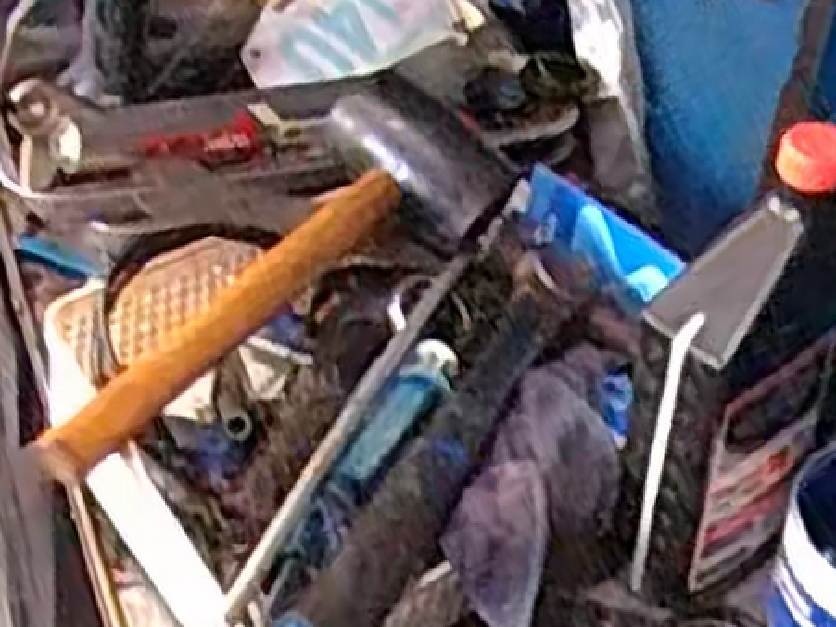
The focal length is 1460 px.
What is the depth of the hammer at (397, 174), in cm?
80.2
